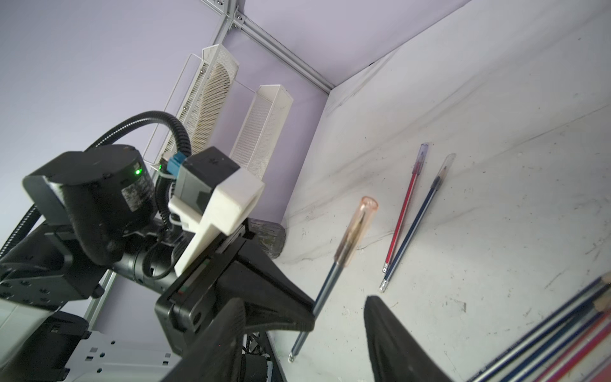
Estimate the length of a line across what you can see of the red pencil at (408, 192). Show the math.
True size ≈ 19.3 cm
Endpoints: (382, 271), (426, 143)
Size in pixels = sqrt((426 - 382)^2 + (271 - 143)^2) = 135 px
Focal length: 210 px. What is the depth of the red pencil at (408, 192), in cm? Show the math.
Depth = focal length * true size / size in pixels = 210 * 19.3 / 135 = 30.0 cm
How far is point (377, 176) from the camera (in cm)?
40.5
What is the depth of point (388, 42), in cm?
54.3
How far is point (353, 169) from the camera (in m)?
0.479
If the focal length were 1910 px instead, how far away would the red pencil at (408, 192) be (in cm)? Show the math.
Depth = focal length * true size / size in pixels = 1910 * 19.3 / 135 = 273.1 cm
